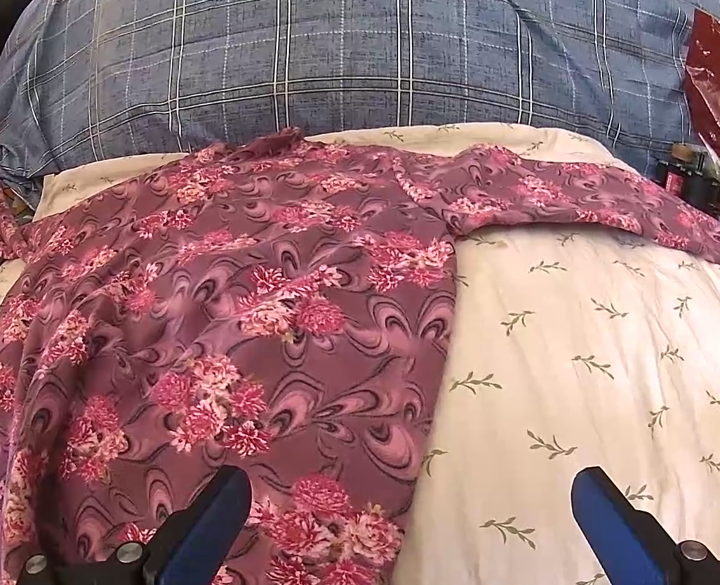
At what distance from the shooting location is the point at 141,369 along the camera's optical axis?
19.1 centimetres

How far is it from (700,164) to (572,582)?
0.550 metres

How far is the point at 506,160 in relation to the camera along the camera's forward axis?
363 mm

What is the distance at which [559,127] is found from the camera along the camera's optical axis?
42.9 cm

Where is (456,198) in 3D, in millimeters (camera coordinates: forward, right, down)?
(291, 72, -74)

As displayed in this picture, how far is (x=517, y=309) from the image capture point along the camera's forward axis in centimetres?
21.2

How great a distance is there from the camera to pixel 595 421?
16.1 centimetres

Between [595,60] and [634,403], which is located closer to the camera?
[634,403]

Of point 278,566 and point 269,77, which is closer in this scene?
point 278,566

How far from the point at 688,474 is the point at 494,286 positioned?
0.528 ft

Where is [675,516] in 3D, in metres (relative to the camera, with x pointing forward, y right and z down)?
(0.122, 0.157, 0.107)

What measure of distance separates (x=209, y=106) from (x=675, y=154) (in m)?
0.641

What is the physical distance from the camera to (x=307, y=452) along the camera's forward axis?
6.24 inches

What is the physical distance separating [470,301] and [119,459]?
0.211 m

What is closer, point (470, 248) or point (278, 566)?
point (278, 566)

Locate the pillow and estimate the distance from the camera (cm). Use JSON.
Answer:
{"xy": [625, 379], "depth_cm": 17.4}

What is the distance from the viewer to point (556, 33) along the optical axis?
1.247 ft

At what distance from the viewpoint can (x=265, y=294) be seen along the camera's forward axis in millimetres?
223
